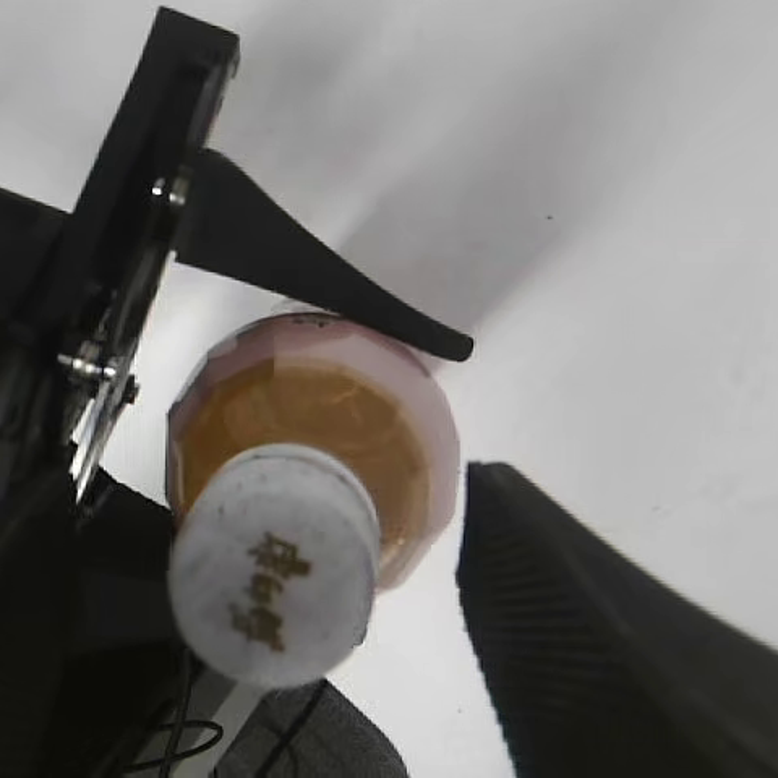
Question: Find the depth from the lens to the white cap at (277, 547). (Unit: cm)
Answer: Approximately 11.0 cm.

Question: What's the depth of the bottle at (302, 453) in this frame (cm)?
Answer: Estimated at 12.3 cm.

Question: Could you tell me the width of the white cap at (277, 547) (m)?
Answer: Best guess: 0.029 m.

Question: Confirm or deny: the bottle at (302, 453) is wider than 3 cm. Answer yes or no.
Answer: yes

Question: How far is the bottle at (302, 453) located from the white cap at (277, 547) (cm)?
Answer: About 1.8 cm.

